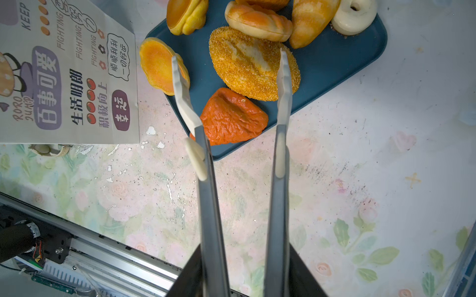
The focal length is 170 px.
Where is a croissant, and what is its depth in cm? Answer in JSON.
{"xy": [309, 20], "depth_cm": 25.5}
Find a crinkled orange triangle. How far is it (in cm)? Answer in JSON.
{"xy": [232, 115], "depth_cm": 28.3}
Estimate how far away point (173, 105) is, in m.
0.335
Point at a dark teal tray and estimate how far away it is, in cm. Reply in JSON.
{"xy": [335, 64], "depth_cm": 29.9}
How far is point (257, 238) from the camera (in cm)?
33.9
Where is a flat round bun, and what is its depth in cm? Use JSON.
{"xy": [157, 64], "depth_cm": 28.3}
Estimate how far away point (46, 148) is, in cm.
37.9
